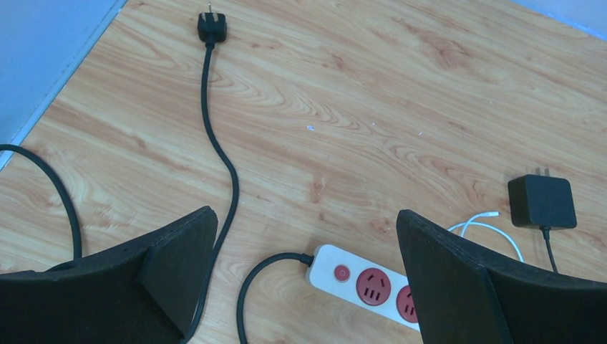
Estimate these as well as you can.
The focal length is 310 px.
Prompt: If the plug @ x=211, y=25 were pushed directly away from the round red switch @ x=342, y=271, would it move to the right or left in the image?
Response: left

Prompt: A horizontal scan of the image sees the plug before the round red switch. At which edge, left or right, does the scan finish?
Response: right

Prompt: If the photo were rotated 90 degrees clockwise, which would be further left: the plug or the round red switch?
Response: the round red switch

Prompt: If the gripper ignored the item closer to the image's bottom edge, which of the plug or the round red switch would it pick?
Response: the plug

